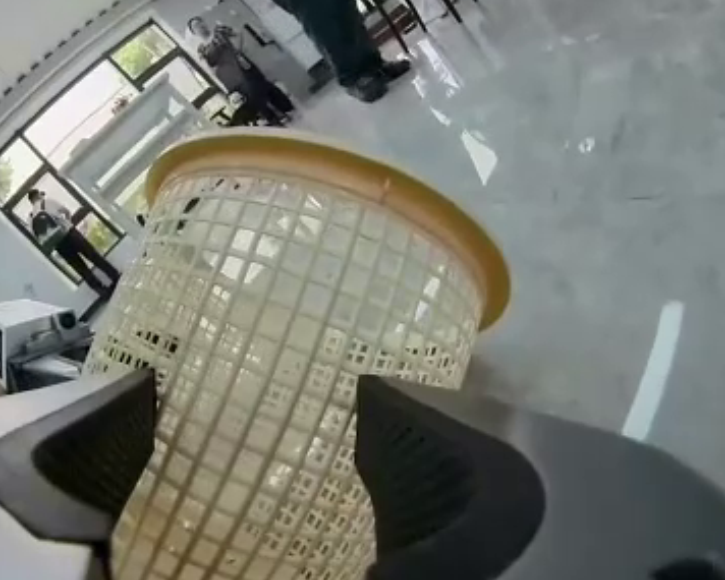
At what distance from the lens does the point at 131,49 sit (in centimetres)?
262.1

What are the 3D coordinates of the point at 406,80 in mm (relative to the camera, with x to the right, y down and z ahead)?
(211, -757, 1017)

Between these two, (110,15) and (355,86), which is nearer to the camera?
(355,86)

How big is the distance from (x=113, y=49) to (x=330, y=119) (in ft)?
13.500

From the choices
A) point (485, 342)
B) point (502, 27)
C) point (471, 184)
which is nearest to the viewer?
point (485, 342)

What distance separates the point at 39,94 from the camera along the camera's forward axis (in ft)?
6.221

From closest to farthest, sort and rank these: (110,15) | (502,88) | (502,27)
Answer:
(502,88) < (502,27) < (110,15)

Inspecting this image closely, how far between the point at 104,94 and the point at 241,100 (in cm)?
237.1

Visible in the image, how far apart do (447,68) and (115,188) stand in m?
1.642

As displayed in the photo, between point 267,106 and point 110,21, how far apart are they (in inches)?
107.26

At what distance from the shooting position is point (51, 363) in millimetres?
173

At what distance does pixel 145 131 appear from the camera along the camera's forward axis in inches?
53.92

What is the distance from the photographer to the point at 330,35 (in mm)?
986

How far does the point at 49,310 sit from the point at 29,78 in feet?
15.148

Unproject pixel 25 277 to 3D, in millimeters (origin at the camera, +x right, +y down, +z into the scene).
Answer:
(-4181, 71, 2384)

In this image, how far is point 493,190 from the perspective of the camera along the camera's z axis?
0.391m

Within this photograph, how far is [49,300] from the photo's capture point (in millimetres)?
2645

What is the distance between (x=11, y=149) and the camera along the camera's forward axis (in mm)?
1950

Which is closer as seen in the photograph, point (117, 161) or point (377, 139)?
point (377, 139)

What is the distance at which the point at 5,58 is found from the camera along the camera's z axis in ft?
3.715

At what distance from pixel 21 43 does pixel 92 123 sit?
4.797 ft

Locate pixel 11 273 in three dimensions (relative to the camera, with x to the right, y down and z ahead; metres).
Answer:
(-4.339, 0.036, 2.242)

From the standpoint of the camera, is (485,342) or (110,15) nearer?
(485,342)
